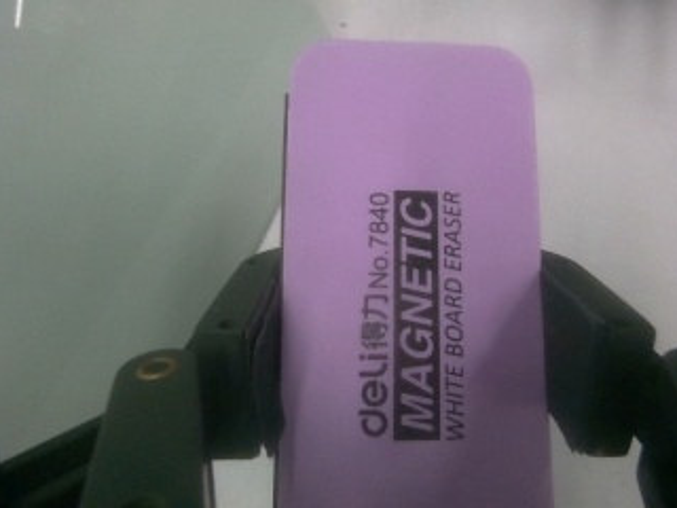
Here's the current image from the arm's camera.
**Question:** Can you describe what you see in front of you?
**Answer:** A purple magnetic whiteboard eraser with dark printed text sits between the two dark jaws of my gripper. Behind it are a plain greenish-grey surface on the left and a pale greyish-white area on the right.

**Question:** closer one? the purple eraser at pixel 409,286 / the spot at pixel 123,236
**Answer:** The purple eraser at pixel 409,286

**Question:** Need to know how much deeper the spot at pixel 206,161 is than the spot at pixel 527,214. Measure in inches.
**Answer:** Approx. 2.8 inches

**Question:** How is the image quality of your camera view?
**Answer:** The picture is dim and somewhat soft and grainy, though the large printed text is still readable.

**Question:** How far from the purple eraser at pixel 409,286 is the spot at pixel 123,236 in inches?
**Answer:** Approx. 3.5 inches

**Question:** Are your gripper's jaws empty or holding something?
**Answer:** Holding something

